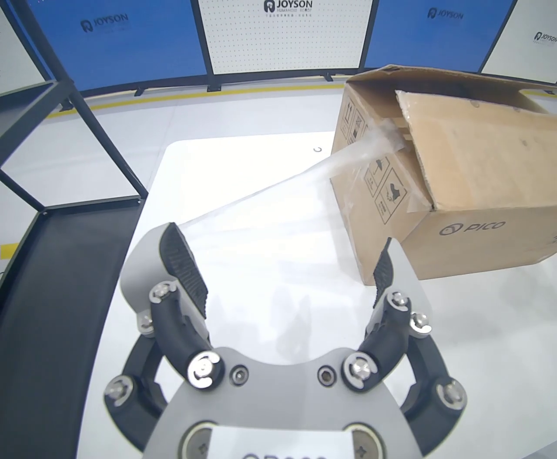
closer to viewer point 401,63 vs point 342,120 = point 342,120
point 136,164 observed depth = 4.6 feet
point 379,35 vs point 393,130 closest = point 393,130
point 99,68 depth estimate = 5.8 feet
point 393,130–point 136,164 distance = 5.5 feet
